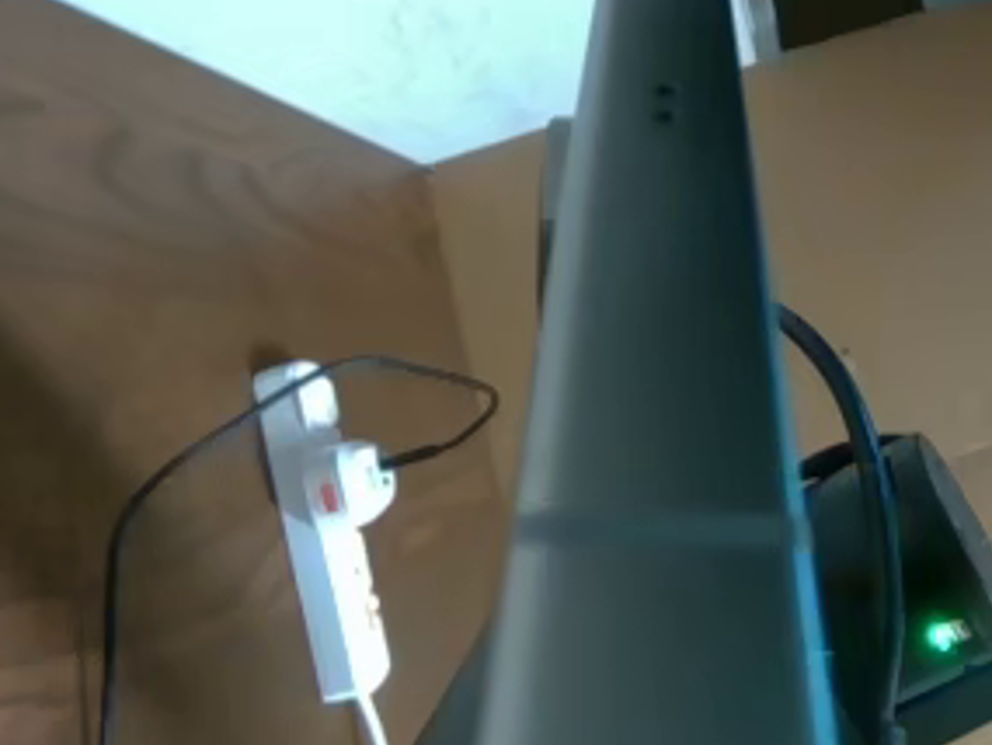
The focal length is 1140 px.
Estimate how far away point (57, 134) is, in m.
0.581
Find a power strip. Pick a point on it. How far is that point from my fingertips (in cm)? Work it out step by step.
Where the fingertips would meet: at (655, 635), depth: about 9.5 cm
Power strip: at (328, 478), depth: about 67.1 cm
Forward = object depth - fingertip depth = 67.1 - 9.5 = 57.6 cm
Right of the fingertips: about -20.0 cm
Down from the fingertips: about 11.1 cm
Total distance = sqrt(forward^2 + right^2 + down^2) = sqrt(57.6^2 + (-20.0)^2 + 11.1^2) = 62.0 cm
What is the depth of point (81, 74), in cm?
61.6
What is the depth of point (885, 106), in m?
1.077
